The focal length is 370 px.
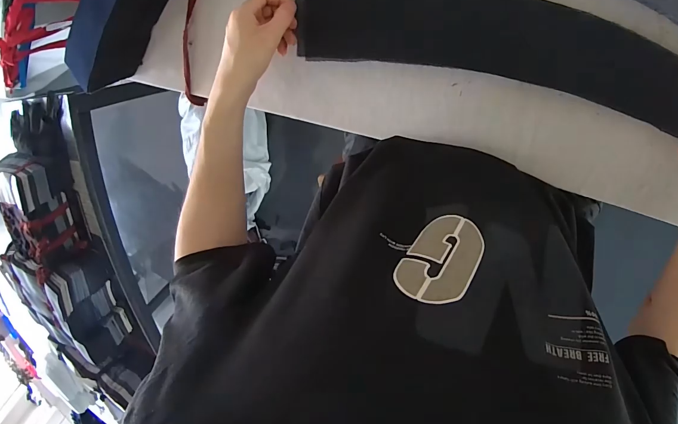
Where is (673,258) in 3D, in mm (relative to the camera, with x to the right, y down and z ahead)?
(351, 63, 271)

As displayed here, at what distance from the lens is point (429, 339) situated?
21.5cm

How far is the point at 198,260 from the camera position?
1.154 ft

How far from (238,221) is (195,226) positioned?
0.047 meters

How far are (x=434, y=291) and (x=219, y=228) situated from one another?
0.730ft

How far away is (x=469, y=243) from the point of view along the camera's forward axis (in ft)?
0.929

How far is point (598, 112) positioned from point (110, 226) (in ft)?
3.524

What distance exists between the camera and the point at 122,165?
183.4 centimetres

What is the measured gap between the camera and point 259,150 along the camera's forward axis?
1.325m

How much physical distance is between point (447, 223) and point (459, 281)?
0.064 meters

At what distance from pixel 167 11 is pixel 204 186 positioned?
28.3 centimetres

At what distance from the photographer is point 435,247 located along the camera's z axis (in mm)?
279

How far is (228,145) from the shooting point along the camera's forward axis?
1.173 ft

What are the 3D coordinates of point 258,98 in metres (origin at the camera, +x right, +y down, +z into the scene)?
(-0.108, -0.143, 0.452)

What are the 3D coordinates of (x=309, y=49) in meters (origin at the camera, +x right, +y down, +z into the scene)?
(-0.037, -0.177, 0.378)

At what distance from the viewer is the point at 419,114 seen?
0.396 m

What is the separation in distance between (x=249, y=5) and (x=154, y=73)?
237 mm

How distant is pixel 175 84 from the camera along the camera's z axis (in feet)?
1.554
